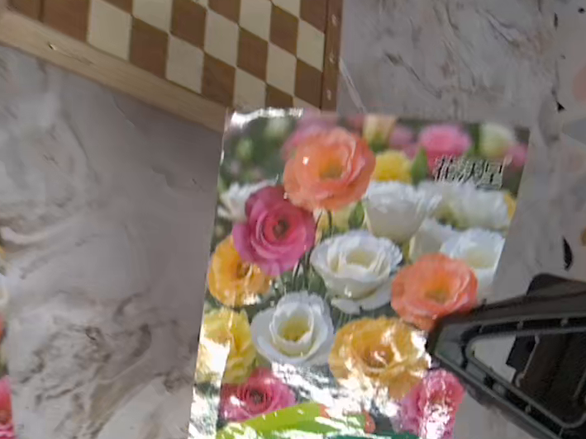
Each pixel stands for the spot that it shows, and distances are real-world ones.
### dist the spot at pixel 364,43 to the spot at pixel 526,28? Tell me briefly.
Roughly 32.0cm in a straight line.

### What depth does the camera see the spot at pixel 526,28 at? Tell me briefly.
I'd say 79.0cm.

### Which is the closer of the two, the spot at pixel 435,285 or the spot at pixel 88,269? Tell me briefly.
It's the spot at pixel 435,285.

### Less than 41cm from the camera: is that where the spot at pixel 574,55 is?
no

